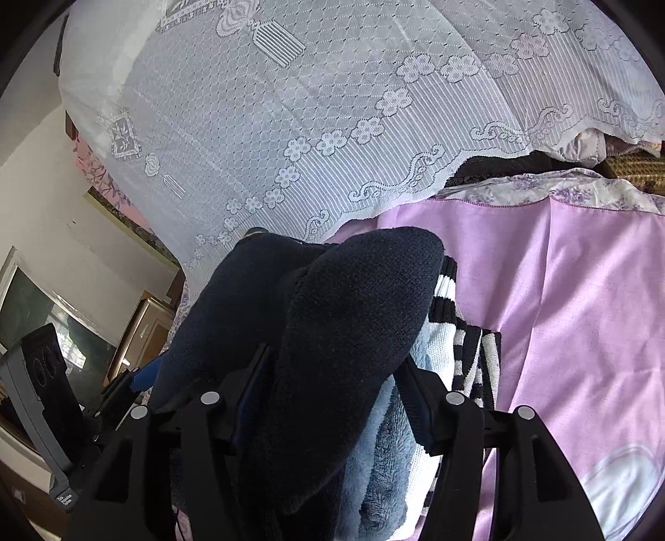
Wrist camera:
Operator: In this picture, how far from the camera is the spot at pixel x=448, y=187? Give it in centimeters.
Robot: 35.3 centimeters
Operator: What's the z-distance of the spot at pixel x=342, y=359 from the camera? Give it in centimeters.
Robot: 9.8 centimeters
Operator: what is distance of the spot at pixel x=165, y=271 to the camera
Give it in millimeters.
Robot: 1312 millimeters
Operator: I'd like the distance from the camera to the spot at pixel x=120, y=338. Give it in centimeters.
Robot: 107.5 centimeters
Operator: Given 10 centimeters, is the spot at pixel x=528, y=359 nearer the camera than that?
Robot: no
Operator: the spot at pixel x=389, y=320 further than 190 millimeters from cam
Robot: no
